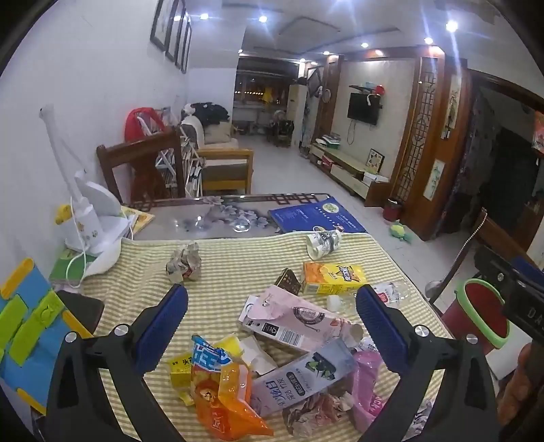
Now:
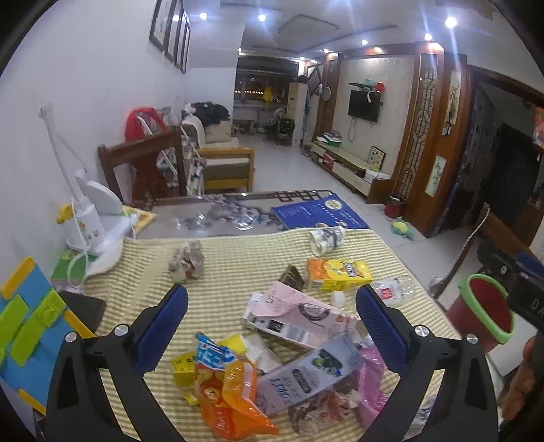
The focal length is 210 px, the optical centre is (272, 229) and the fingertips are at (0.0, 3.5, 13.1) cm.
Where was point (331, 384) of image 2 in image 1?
[325, 387]
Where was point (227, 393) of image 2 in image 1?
[223, 394]
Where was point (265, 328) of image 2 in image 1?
[260, 331]
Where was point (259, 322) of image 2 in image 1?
[255, 325]
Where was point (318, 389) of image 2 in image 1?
[312, 391]
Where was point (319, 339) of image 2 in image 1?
[314, 343]
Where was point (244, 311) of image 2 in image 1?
[240, 314]
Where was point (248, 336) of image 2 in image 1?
[244, 339]
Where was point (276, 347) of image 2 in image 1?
[271, 350]
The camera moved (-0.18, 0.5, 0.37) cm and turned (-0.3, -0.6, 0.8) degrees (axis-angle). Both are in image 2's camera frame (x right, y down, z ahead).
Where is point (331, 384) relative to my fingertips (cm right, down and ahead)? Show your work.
In image 1: (325, 387)
Lens distortion: too large to triangulate
Depth by eye ≈ 20.5 cm
Right of the camera ≈ 7.5 cm
Down from the camera ≈ 19.8 cm
Offset = (right, down, depth) - fingertips = (7.5, 19.8, 20.5) - (0.0, 3.5, 13.1) = (7.5, 16.3, 7.4) cm
If I closed now, would that point be between the fingertips? no
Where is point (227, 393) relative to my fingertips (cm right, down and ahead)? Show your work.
In image 1: (223, 394)
Lens distortion: too large to triangulate
Depth by eye ≈ 18.2 cm
Right of the camera ≈ -5.1 cm
Down from the camera ≈ 18.9 cm
Offset = (right, down, depth) - fingertips = (-5.1, 18.9, 18.2) - (0.0, 3.5, 13.1) = (-5.1, 15.4, 5.1) cm
If I closed now, would that point be between the fingertips? no
